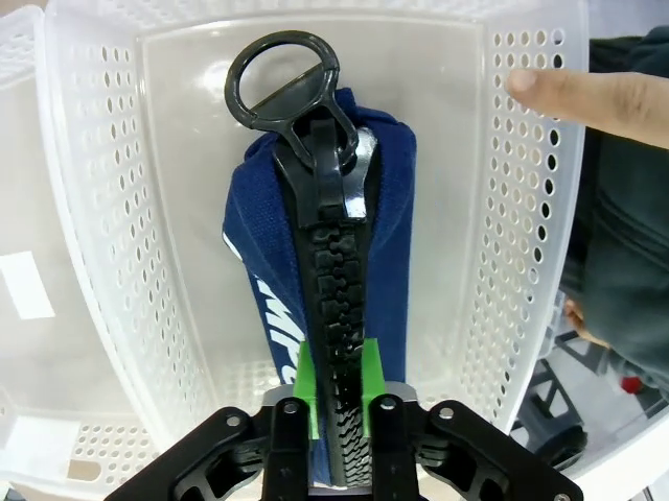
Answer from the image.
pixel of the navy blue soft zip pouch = 252,251
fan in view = No.
